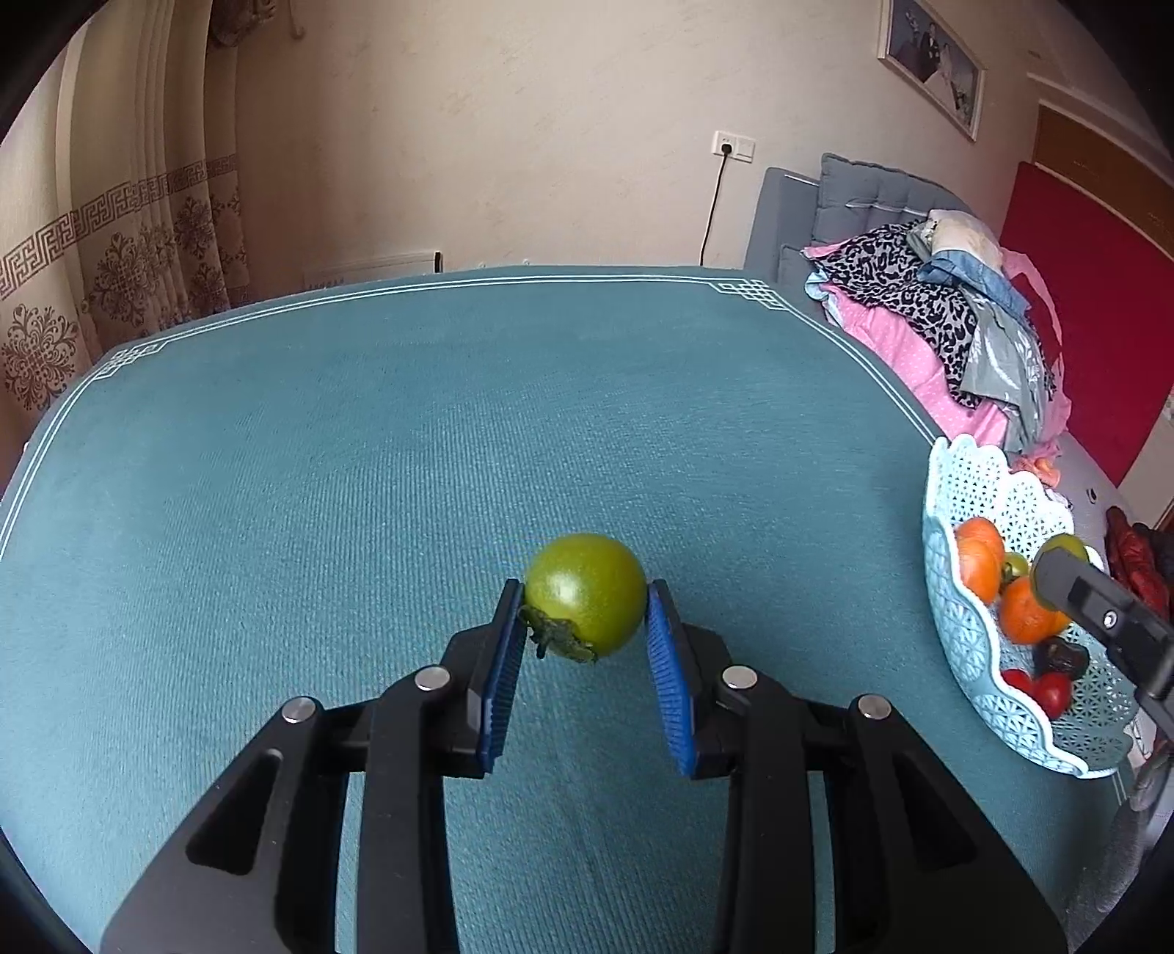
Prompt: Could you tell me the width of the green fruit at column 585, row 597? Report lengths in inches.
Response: 1.2 inches

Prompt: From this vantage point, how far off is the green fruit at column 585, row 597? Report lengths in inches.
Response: 4.2 inches

